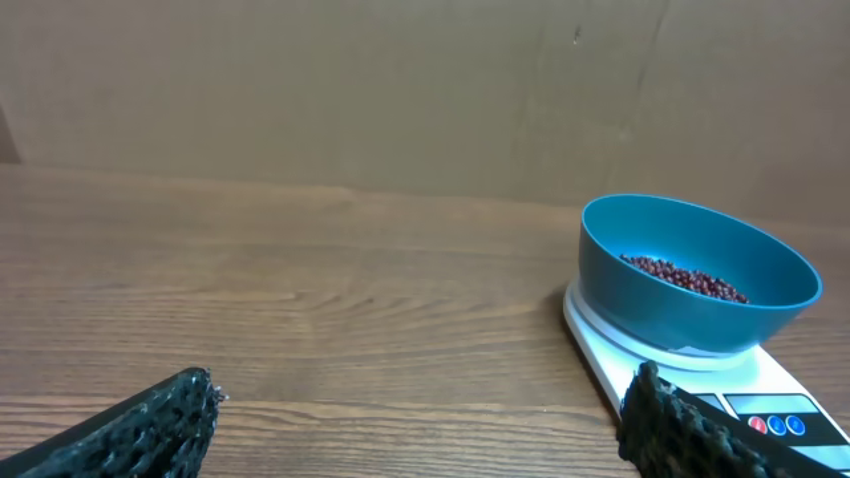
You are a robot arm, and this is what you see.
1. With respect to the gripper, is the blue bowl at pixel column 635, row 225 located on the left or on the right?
Right.
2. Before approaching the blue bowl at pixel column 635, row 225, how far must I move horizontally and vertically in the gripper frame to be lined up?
Right: 0.200m / down: 0.096m.
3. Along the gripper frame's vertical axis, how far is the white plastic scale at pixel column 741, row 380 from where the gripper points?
Down: 0.164m.
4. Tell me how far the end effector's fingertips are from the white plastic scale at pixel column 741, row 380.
Around 0.336m.
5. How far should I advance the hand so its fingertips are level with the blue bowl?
Around 0.307m.
